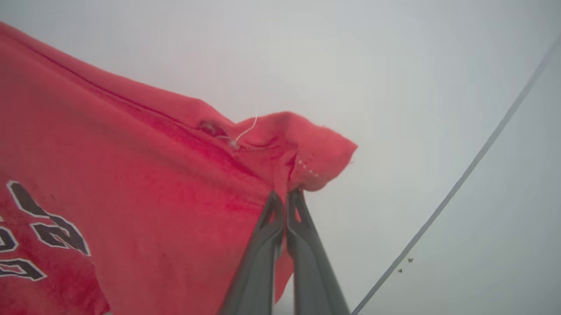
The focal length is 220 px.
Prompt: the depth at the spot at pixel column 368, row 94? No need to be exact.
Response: 404 millimeters, roughly.

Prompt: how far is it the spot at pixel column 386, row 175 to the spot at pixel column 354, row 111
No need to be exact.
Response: Looks like 143 millimeters.

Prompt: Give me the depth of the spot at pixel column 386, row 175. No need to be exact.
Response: I'd say 425 millimeters.

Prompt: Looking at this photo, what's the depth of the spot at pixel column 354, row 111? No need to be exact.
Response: Looks like 409 millimeters.

